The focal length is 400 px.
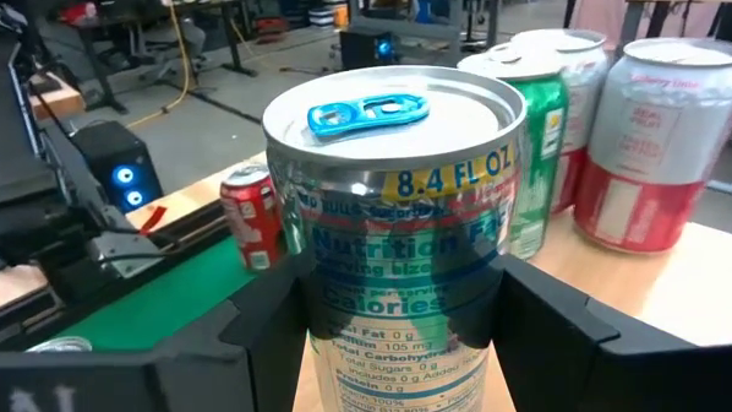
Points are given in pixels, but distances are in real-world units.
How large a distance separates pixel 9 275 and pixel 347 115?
64.4cm

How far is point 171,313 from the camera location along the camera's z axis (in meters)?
0.438

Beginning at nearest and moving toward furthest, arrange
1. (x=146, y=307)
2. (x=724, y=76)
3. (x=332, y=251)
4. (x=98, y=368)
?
(x=98, y=368), (x=332, y=251), (x=724, y=76), (x=146, y=307)

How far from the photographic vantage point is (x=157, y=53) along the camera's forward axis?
143.62 inches

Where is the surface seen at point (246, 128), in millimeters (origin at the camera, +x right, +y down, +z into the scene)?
(-893, -583, 2967)

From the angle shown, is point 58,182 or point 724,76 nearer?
point 724,76

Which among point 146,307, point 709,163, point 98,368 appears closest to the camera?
point 98,368

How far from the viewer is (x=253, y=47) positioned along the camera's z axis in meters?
4.960

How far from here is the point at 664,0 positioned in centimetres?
208.1

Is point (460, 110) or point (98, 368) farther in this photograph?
point (460, 110)

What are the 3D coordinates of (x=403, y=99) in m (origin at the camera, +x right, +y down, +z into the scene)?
(0.008, -0.022, 0.082)

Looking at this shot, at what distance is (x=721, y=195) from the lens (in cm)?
189.2

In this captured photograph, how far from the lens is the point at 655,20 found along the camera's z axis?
7.568ft

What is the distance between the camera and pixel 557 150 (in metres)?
0.213

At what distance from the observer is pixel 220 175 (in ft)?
2.288

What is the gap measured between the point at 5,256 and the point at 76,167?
1.092m

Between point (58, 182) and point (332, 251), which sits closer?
point (332, 251)

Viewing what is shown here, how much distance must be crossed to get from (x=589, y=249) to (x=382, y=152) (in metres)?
0.250

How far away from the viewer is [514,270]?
0.291 ft

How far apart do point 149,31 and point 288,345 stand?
416.9cm

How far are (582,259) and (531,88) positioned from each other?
0.129 meters

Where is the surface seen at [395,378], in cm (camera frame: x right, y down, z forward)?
(0.6, 3.7, 8.5)

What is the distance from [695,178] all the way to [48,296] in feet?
1.994
